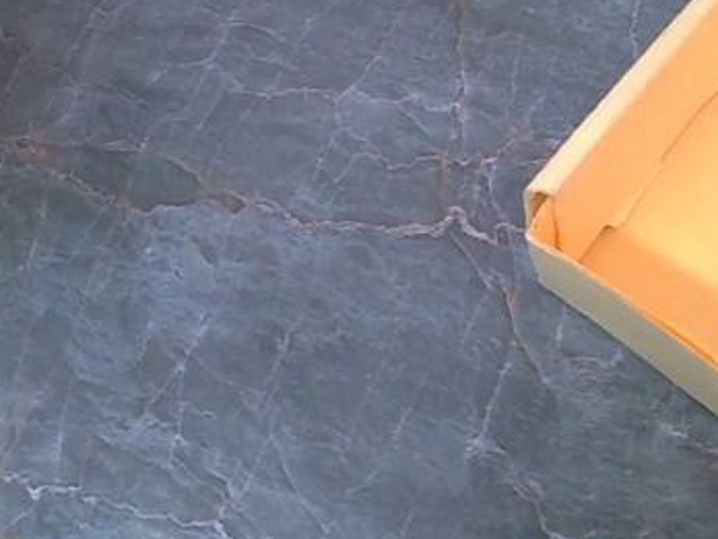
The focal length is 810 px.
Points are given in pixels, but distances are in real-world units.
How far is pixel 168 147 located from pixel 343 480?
102 mm

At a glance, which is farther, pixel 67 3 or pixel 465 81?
pixel 67 3

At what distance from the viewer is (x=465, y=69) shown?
0.680ft

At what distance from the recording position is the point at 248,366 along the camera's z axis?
194mm

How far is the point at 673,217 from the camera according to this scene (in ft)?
0.594

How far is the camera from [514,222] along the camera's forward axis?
7.52 inches

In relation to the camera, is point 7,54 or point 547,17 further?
point 7,54

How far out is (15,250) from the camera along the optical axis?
0.723 ft

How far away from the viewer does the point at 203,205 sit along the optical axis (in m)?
0.211

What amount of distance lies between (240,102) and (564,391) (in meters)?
0.114

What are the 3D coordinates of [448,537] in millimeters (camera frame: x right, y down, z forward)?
(19, 57, 171)

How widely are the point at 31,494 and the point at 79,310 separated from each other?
0.048m

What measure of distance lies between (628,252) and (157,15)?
0.150 m

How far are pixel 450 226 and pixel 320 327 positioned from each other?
0.039m

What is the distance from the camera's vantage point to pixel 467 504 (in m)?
0.172

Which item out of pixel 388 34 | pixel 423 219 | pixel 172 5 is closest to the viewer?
pixel 423 219

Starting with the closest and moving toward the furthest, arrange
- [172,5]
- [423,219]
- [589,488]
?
[589,488]
[423,219]
[172,5]

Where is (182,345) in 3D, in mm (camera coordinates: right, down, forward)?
(-44, 19, 199)

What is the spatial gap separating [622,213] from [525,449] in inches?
2.22

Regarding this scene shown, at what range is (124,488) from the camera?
0.624 ft

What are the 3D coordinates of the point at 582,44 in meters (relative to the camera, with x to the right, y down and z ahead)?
(0.055, -0.056, 0.202)

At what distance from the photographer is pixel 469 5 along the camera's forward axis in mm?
213

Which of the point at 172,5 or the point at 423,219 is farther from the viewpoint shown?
the point at 172,5
